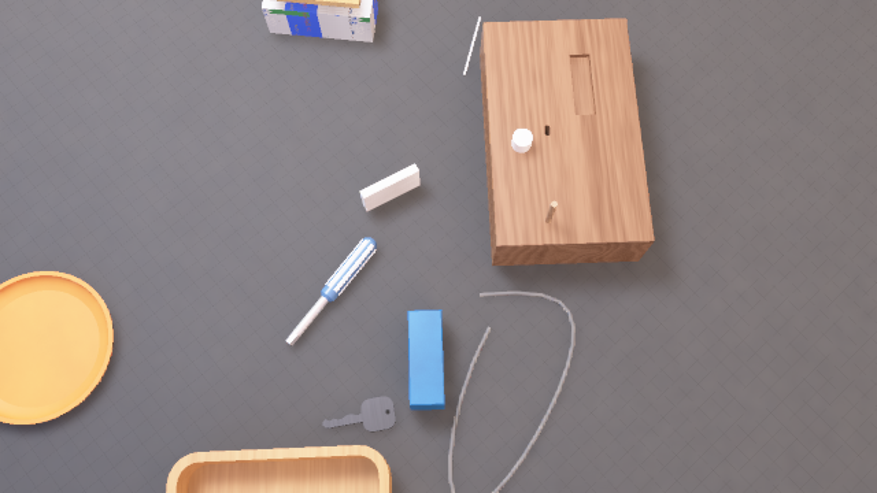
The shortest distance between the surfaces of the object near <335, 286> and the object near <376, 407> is 70 mm.
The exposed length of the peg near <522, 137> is 13 mm.
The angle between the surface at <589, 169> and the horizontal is 0°.
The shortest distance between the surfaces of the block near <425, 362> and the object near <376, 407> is 14 mm.
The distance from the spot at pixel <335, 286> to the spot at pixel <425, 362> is 108 mm.
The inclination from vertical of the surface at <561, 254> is 0°.
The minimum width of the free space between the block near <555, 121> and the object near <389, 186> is 63 mm.
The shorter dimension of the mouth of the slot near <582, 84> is 18 mm.
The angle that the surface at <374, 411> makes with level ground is 0°.
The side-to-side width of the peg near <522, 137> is 17 mm.
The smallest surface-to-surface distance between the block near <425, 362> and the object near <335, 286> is 62 mm.
